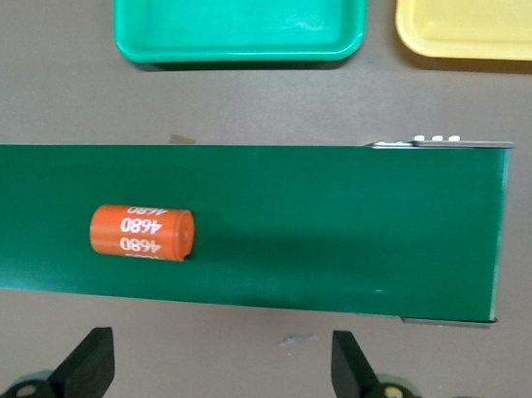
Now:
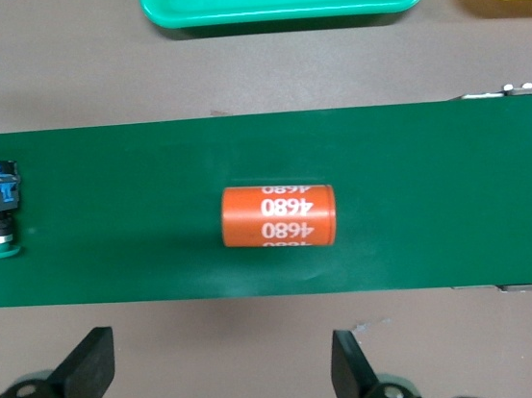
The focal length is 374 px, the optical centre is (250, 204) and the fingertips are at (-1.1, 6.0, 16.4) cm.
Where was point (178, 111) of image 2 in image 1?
[143, 133]
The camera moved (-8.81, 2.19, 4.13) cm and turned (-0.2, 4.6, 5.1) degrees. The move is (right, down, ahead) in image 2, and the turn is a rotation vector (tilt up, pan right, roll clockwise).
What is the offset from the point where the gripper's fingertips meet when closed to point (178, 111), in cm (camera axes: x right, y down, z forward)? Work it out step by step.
In image 1: (143, 133)
Lens distortion: small
Without the rotation = (143, 133) rotated by (0.2, -4.6, -5.1) degrees = (103, 141)
Shift in x = 103 − 178 = -75 px
Pixels from centre = 103 − 250 = -147 px
Depth = (focal length × move right − pixels from centre × move ahead) / shift = (374 × (-8.81) − (-147) × 4.13) / (-75) = (-3294.94 − (-607.11)) / (-75) = -2687.83 / (-75) = 35.8 cm
Right of the camera = (x − centre x) × depth / focal length = (178 − 250) × 35.8 / 374 = -6.9 cm
Down from the camera = (y − centre y) × depth / focal length = (111 − 204) × 35.8 / 374 = -8.9 cm
From the fingertips = (right, down, depth) − fingertips = (-6.9, -8.9, 35.8) − (-1.1, 6.0, 16.4) = (-5.8, -14.9, 19.4) cm
Between the fingers? no
